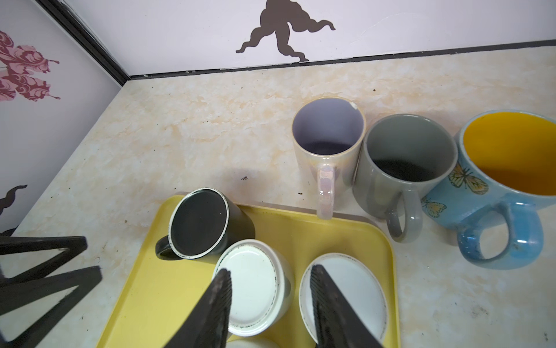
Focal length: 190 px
(1) In a camera coordinate system whose z axis points into the scene, would the blue mug @ [499, 185] sit at a higher z than the grey mug @ [408, 157]?
Solution: No
(2) To stack the black mug @ [209, 224] on top of the blue mug @ [499, 185], which way across the picture must the black mug @ [209, 224] be moved, right or left?
Solution: Right
(3) Viewed in portrait after a clockwise quarter-turn, does the yellow tray @ [165, 288] lie toward the top or bottom?
Solution: Top
(4) If the black mug @ [209, 224] and the grey mug @ [408, 157] were accidentally swapped, on which side of the grey mug @ [408, 157] would the black mug @ [209, 224] then be, right or left?
Solution: Right
